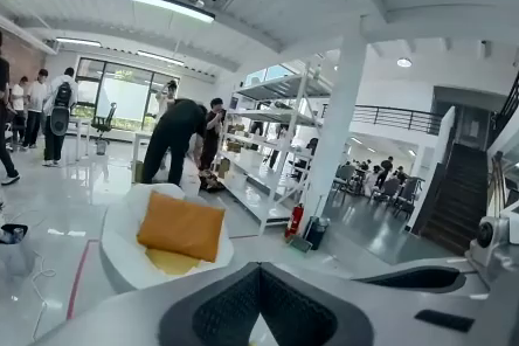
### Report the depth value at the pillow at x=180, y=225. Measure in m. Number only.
1.057

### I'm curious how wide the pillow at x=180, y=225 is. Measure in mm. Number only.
350

